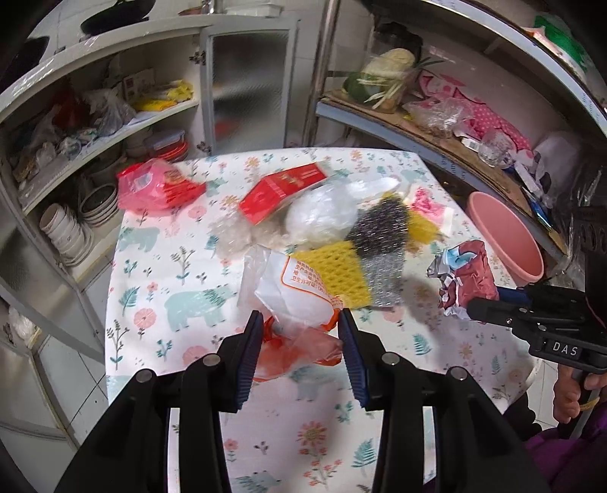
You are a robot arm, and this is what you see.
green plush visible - false
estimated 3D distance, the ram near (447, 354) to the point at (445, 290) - not visible
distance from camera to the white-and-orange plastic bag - 0.12m
